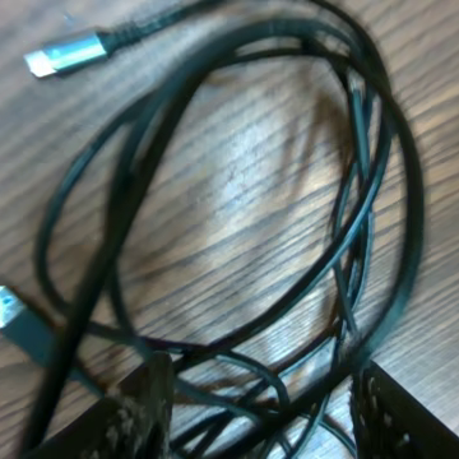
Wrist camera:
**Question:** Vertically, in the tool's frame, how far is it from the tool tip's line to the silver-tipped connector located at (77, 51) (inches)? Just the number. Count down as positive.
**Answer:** -2.5

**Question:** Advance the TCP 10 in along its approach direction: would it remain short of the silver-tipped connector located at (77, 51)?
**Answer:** no

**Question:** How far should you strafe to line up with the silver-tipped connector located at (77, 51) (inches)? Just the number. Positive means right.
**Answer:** -2.9

